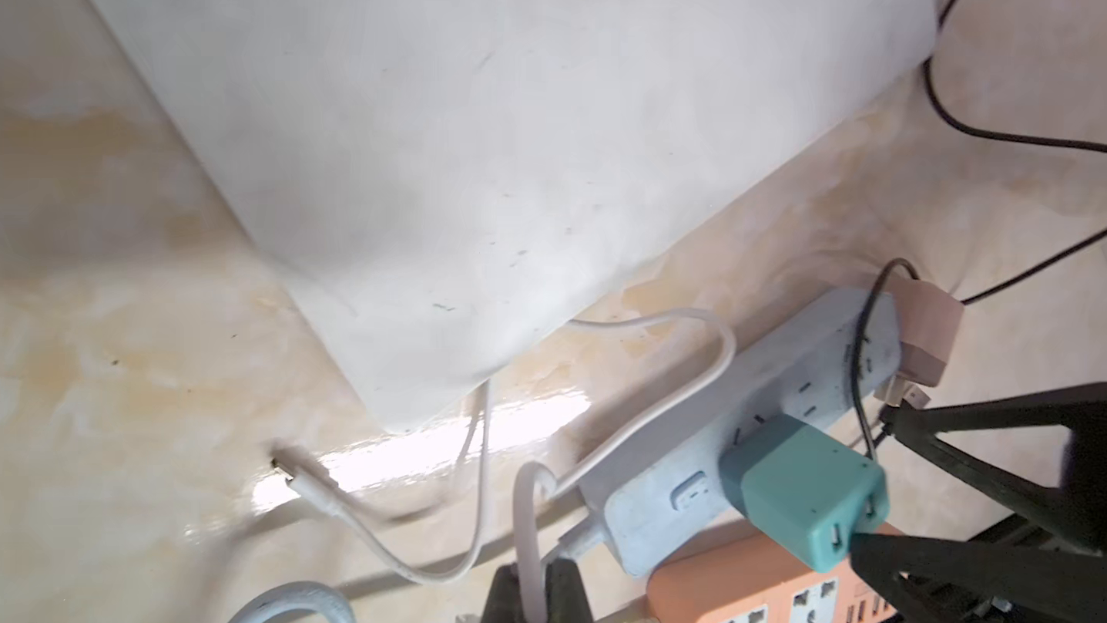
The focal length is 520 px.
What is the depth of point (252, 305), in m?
0.159
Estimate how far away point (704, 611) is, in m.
0.230
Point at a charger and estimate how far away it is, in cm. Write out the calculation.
Position in the image: (801, 483)
Opposite edges: (767, 535), (837, 442)
Span in the image = √((837 − 767)² + (535 − 442)²) = 116 px
True span ≈ 4.3 cm
Depth = focal length × true span / span in the image = 520 × 4.3 / 116 = 19.3 cm
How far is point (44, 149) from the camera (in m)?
0.133
